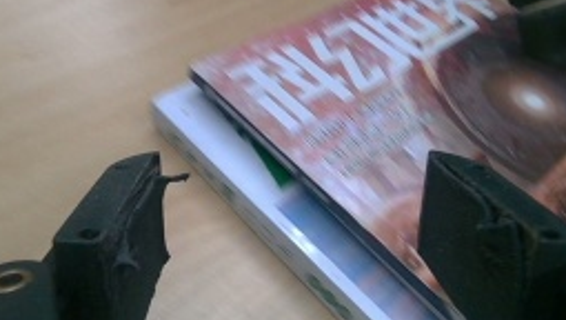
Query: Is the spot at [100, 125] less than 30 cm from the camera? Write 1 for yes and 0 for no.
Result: 1
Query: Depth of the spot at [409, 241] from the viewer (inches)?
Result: 6.5 in
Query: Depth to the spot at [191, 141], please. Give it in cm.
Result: 19.2 cm
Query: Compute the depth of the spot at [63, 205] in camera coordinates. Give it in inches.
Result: 7.0 in
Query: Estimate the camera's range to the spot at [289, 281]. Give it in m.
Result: 0.180 m
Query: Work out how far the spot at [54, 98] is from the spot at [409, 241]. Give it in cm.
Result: 16.4 cm
